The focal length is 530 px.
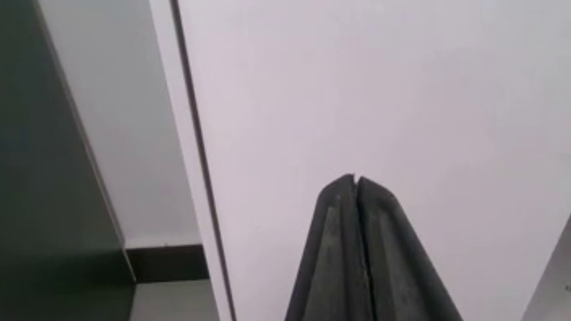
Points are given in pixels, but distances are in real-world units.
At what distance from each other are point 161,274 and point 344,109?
0.508 metres

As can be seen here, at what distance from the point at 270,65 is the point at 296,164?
62 mm

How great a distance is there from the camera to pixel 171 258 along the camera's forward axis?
0.697 metres

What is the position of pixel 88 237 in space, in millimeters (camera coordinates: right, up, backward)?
(-214, -85, -579)

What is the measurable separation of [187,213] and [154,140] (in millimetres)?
110

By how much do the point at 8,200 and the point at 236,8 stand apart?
0.939ft

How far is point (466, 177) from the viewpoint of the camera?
0.309m

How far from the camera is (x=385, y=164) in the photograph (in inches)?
11.90

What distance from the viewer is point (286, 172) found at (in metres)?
0.306

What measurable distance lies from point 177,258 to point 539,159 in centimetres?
50.8

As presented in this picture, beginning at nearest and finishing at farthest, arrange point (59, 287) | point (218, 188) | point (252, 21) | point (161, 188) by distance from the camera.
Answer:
point (252, 21)
point (218, 188)
point (59, 287)
point (161, 188)

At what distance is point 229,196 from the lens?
0.317 meters

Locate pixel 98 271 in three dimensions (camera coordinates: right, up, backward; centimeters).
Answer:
(-21.0, -12.5, -59.4)

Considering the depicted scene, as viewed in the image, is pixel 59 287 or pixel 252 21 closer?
pixel 252 21

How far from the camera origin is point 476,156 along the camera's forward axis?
0.981ft

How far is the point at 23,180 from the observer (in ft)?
1.497

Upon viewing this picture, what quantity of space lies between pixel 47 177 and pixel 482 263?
1.274 ft

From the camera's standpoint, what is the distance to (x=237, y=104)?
0.279 m

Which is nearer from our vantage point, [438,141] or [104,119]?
[438,141]

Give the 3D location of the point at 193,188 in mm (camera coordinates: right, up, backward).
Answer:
(-53, -17, -314)

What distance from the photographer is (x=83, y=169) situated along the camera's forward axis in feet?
1.918

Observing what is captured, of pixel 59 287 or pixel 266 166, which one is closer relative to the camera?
pixel 266 166

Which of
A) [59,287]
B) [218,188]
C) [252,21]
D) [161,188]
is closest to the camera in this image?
[252,21]
